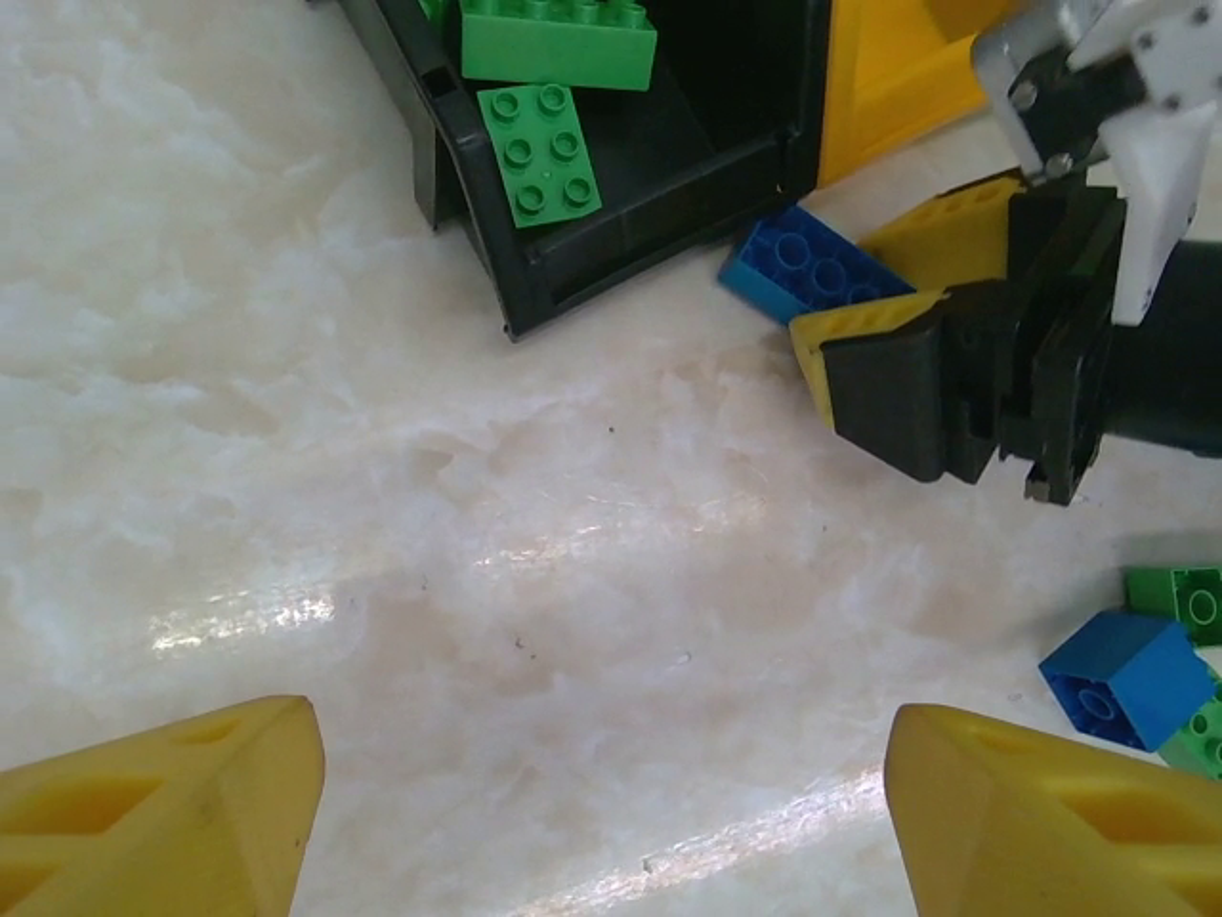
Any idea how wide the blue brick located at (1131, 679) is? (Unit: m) My estimate is 0.053 m.
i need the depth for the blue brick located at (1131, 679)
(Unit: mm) I'd estimate 265 mm.
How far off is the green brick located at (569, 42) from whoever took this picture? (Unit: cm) It's 24.2 cm away.
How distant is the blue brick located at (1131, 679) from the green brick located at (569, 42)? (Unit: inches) About 11.5 in, straight-line.
